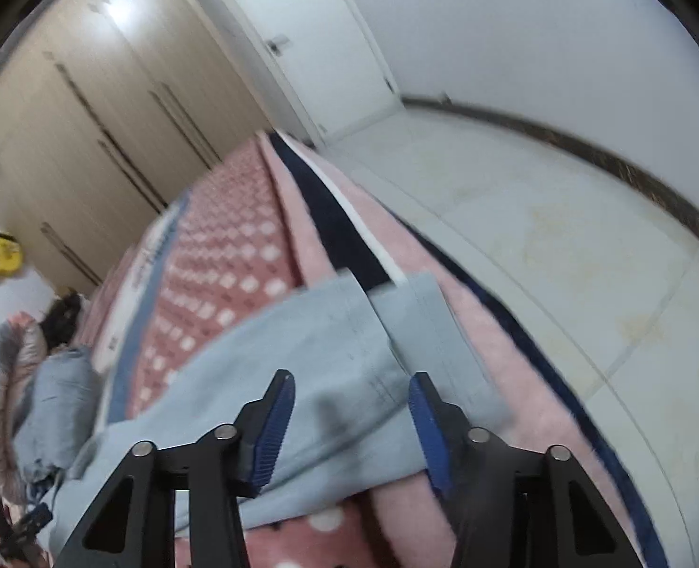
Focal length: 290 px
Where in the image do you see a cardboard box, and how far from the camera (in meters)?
not found
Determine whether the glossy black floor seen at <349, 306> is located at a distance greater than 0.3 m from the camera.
glossy black floor not visible
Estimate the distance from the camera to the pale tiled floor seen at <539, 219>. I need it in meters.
~0.85 m
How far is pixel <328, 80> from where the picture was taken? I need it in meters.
~1.95 m
